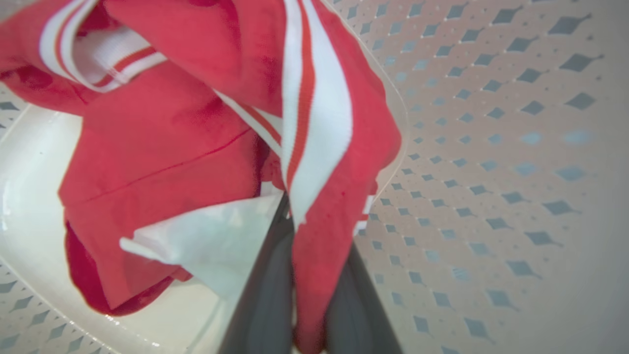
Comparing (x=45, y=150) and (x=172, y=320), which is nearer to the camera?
(x=45, y=150)

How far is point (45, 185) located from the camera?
5.38 inches

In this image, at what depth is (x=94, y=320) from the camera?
0.480 ft

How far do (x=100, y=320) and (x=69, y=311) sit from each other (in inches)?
0.76

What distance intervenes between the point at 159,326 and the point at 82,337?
4.3cm

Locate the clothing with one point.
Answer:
[172, 148]

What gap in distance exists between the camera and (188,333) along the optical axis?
159 millimetres

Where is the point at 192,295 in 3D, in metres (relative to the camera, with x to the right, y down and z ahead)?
(-0.080, 0.084, 0.157)

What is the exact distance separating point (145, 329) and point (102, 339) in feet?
0.080

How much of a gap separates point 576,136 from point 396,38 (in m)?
0.082

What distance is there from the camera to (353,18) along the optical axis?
5.10 inches

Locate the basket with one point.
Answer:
[491,148]

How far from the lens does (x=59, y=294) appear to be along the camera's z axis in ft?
0.458

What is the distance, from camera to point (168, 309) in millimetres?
155

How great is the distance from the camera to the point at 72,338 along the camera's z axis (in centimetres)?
13.4

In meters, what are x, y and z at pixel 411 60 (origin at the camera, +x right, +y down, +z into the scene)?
(0.048, -0.054, 0.117)

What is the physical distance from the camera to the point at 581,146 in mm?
70

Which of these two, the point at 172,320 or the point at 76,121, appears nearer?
the point at 76,121
